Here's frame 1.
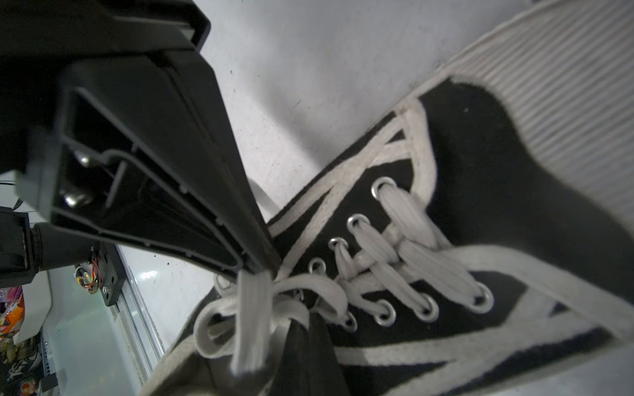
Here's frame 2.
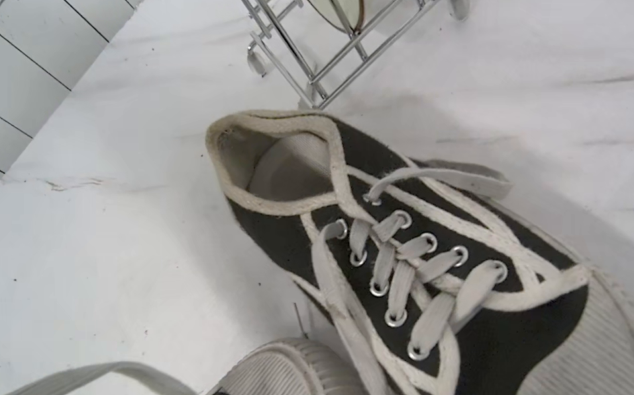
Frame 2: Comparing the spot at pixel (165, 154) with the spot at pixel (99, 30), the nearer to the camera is the spot at pixel (165, 154).
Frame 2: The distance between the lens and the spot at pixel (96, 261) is 0.39m.
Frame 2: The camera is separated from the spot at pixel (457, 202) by 0.19m.
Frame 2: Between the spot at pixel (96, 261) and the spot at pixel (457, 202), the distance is 0.33m.
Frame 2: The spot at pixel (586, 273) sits 0.16m from the camera.
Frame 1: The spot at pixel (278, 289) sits 0.09m from the camera.
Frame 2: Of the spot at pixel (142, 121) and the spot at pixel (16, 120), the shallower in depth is the spot at pixel (142, 121).
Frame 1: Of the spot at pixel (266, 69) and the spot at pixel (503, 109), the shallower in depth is the spot at pixel (503, 109).
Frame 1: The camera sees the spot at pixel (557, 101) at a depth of 0.06m.
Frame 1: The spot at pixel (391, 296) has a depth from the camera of 0.08m.
